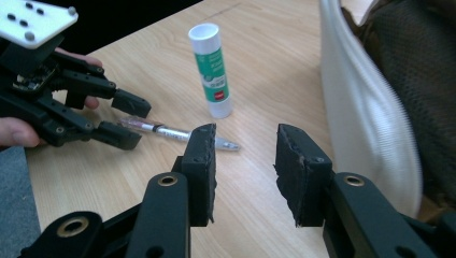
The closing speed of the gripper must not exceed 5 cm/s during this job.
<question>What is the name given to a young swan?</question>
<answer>A cygnet</answer>
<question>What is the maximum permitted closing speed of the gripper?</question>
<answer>5 cm/s</answer>
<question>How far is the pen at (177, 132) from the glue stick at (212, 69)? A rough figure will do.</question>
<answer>8 cm</answer>
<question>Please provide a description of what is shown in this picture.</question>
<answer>A green and white glue stick stands on a light wooden table beside a pen, with black gripper jaws in the foreground, another black gripper held by a hand at the left, and a pale fabric item with a dark interior at the right.</answer>
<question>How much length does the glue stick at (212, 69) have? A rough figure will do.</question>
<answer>10 cm</answer>
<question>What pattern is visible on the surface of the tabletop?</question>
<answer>Wood grain</answer>
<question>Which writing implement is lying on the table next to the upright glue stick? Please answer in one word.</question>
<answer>Pen</answer>
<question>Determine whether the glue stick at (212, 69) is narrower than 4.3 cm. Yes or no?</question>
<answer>yes</answer>
